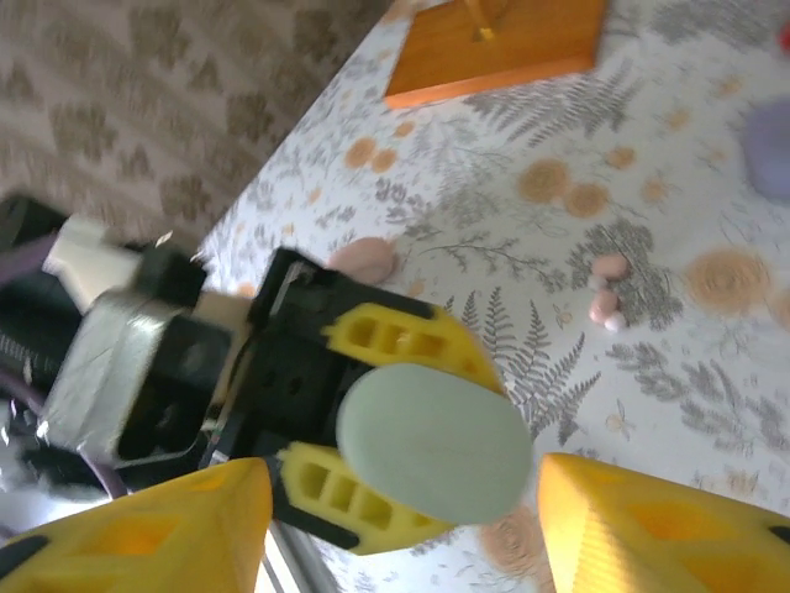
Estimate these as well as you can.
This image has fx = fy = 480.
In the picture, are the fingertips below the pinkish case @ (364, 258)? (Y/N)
Y
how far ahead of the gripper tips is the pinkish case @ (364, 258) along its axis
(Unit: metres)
0.299 meters
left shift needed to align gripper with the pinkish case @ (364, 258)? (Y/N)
Y
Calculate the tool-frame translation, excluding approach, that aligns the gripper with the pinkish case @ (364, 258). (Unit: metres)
left 0.026 meters / down 0.067 meters
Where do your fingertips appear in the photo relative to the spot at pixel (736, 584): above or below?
above
